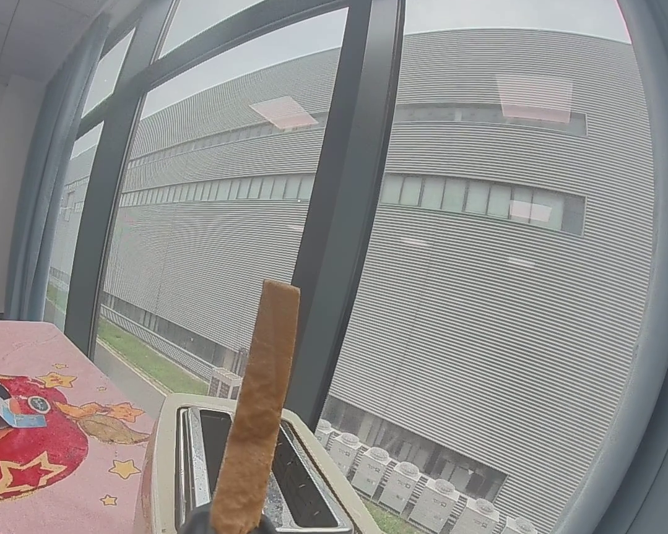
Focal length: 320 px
the surface at 255,484 z-depth (m): 0.07
distance from the surface at 8,81 to the surface at 255,484 (m): 4.66
camera depth of the surface at 8,81 (m): 2.26
the surface at 329,184/the surface at 60,223 farther from lens: surface at 60,223
